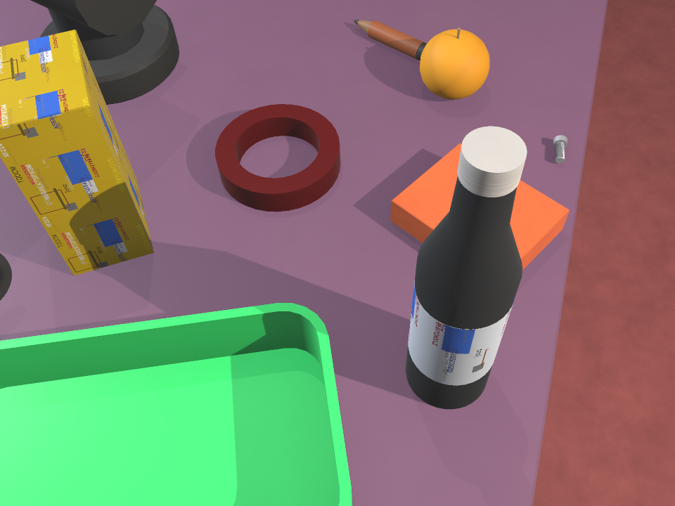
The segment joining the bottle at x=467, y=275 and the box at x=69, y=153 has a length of 285 mm.
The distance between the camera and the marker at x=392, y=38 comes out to 709 mm.
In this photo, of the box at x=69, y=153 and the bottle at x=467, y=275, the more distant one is the box.
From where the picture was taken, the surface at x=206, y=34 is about 748 mm away.
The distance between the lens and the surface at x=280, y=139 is 649 mm.
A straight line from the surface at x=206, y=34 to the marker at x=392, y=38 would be 206 mm long.
